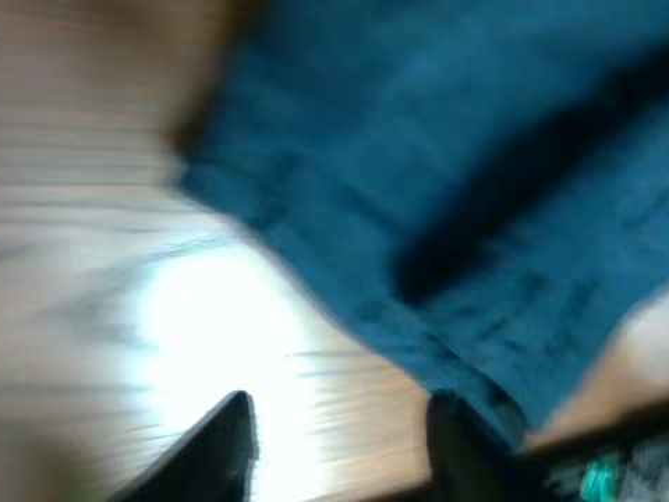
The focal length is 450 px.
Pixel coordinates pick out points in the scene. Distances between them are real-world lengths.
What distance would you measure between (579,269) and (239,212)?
20.9cm

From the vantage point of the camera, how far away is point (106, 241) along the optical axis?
188mm

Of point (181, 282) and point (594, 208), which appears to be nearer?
point (181, 282)

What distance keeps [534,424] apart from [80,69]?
345 mm

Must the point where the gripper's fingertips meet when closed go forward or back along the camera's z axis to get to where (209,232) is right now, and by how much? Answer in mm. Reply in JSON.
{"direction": "forward", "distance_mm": 106}

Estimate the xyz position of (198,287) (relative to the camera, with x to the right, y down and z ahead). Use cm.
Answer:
(-6.2, 1.7, 20.8)

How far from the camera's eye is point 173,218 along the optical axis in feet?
0.636

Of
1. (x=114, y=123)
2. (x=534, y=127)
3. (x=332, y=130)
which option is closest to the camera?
(x=114, y=123)

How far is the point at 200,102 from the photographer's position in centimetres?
18.1

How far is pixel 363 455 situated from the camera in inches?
11.16

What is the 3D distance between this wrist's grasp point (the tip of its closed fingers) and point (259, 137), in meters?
0.128

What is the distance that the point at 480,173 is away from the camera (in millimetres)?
232

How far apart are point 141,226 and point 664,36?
284 millimetres

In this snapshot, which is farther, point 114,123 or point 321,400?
point 321,400

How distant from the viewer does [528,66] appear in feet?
0.718

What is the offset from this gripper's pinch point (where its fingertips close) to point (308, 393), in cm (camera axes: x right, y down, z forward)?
(-1.5, 4.6, 15.7)

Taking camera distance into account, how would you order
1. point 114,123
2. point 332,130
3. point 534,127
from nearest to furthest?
point 114,123 → point 332,130 → point 534,127

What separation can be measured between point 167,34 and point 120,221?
0.076 m

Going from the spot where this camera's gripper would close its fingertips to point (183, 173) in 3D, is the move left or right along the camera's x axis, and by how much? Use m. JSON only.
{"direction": "left", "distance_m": 0.063}

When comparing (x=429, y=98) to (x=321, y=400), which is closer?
(x=429, y=98)

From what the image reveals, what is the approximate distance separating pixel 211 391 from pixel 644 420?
37.6 cm

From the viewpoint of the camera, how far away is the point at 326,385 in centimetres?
25.4

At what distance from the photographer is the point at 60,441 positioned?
211 millimetres

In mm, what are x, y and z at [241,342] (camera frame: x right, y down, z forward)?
(-46, 46, 226)

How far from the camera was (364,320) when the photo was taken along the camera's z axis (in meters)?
0.237

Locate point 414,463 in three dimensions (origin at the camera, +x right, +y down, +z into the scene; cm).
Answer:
(5.4, 14.3, 30.3)

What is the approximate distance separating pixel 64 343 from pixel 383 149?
0.165 m
